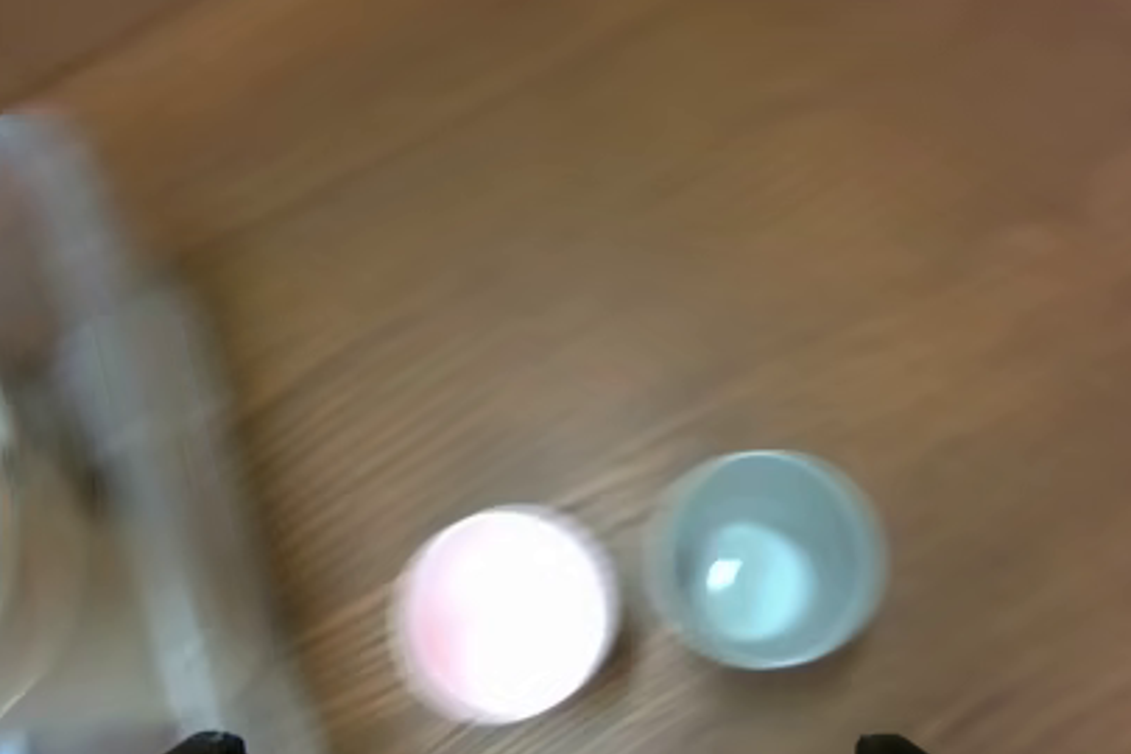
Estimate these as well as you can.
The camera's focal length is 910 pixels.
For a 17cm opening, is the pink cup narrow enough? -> Yes.
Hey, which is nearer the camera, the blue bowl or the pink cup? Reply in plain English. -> Comparing the blue bowl with the pink cup, the nearer to the camera is the pink cup.
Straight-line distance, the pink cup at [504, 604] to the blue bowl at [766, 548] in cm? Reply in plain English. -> The distance from the pink cup at [504, 604] to the blue bowl at [766, 548] is 13.0cm.
